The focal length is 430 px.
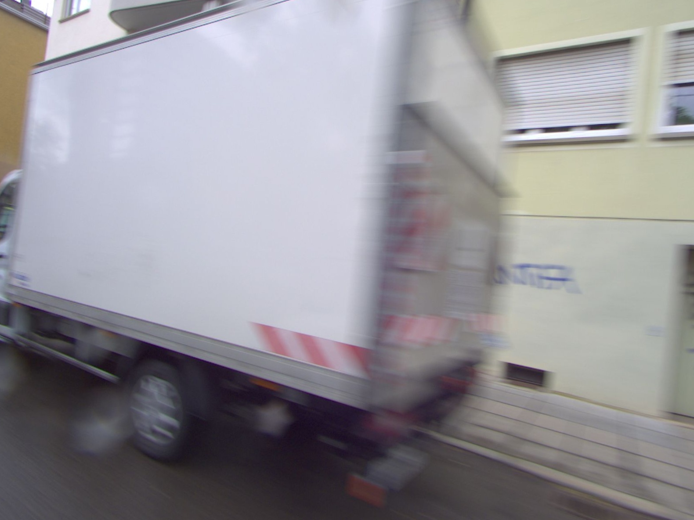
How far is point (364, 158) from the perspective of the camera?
7.55 feet

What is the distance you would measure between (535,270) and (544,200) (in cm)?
106

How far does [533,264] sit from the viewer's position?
663 cm

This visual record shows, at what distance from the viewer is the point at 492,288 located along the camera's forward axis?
3.49m

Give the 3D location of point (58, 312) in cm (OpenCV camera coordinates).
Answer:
(-246, 44, 380)

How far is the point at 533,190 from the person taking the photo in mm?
6756

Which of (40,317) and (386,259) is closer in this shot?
(386,259)

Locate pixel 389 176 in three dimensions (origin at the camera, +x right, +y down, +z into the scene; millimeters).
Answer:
(218, -403, 2189)

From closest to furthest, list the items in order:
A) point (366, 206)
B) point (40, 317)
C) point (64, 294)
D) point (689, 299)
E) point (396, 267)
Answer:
point (396, 267)
point (366, 206)
point (64, 294)
point (40, 317)
point (689, 299)

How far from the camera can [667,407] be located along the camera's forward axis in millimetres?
5621

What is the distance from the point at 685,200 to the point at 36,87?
775 centimetres

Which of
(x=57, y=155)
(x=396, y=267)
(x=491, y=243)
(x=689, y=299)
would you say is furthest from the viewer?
(x=689, y=299)

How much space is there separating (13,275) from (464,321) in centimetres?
433

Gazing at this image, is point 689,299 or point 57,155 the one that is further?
point 689,299

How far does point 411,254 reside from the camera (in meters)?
2.12

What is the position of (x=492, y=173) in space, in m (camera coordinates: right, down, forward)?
(1.16, -0.66, 3.43)

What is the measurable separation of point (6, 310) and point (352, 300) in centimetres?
420

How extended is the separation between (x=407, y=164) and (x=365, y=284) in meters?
0.62

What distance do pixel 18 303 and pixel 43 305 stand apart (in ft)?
1.49

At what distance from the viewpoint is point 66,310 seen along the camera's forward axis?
3.75 m

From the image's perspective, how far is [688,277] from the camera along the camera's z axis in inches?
231

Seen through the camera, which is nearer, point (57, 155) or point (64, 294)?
point (64, 294)

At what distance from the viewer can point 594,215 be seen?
20.5 feet
